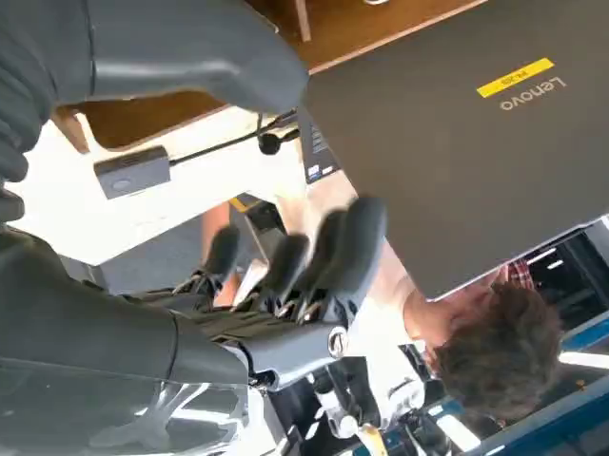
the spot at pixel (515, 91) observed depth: 37.6 cm
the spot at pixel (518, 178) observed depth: 33.5 cm
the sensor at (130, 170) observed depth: 39.8 cm
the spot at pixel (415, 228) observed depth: 32.8 cm
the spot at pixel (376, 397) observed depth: 173.1 cm
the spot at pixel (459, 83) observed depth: 39.0 cm
